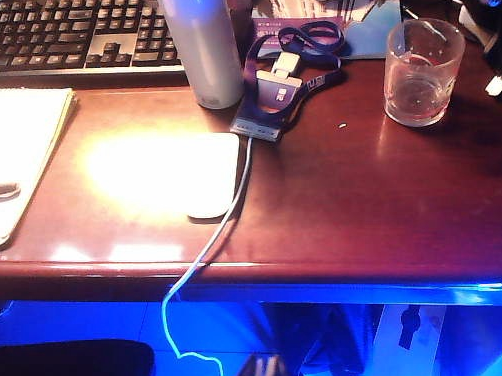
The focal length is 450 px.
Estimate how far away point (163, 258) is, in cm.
43.6
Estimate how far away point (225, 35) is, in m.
0.47
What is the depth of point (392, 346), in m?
1.01
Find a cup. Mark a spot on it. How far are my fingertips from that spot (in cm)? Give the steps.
Where the fingertips would meet: pixel (265, 363), depth ≈ 9.5 cm
Cup: pixel (426, 47), depth ≈ 48.4 cm
Forward = object depth − fingertip depth = 48.4 − 9.5 = 38.9 cm
Right of the fingertips ≈ 13.4 cm
Down from the fingertips ≈ -18.0 cm
Total distance = √(forward² + right² + down²) = √(38.9² + 13.4² + (-18.0)²) = 44.9 cm
